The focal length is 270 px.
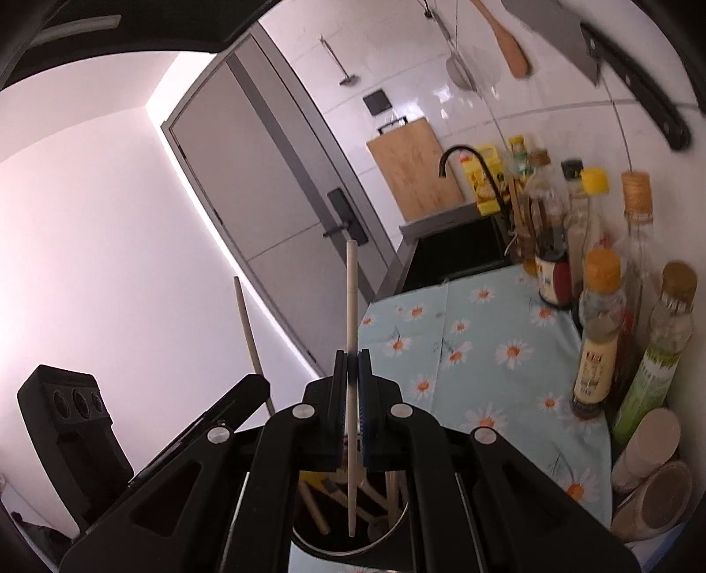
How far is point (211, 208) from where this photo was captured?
1404 millimetres

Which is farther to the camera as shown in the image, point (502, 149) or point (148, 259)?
point (148, 259)

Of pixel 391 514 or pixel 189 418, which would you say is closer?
pixel 391 514

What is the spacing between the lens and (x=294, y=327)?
1.727 m

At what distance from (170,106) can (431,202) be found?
5.264 ft

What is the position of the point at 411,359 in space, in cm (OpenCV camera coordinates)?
(11.1, 12.0, 47.1)

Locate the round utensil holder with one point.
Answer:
(305,540)

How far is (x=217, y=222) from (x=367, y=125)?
1040 millimetres

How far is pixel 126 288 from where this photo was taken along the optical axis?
3.321ft

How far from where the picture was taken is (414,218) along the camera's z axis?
40.57 inches

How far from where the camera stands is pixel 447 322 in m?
0.507

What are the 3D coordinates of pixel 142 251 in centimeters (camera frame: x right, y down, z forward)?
(-109.5, -21.8, 111.0)

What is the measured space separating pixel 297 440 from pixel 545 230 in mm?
427

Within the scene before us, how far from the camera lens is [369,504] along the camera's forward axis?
0.184m

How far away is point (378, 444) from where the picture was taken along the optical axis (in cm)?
7.1

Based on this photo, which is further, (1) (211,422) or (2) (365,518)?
(2) (365,518)

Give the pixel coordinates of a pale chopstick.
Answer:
(351,300)

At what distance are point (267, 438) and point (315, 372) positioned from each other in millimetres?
1942

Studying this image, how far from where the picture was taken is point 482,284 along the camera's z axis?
0.543 m
